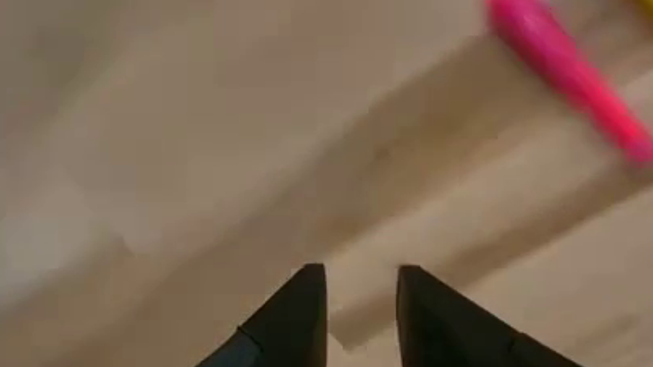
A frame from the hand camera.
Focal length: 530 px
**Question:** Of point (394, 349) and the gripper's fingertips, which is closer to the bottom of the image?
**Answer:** Point (394, 349) is closer to the bottom edge than the gripper's fingertips.

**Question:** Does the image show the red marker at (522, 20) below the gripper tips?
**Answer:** No.

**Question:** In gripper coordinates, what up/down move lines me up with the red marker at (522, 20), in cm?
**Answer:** It's 5.3 centimetres up in the gripper's frame.

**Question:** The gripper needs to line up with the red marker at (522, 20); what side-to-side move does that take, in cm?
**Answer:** About 5.8 centimetres to the right.

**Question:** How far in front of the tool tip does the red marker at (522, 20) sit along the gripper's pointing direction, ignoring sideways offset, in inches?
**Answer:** Still 3.6 inches.

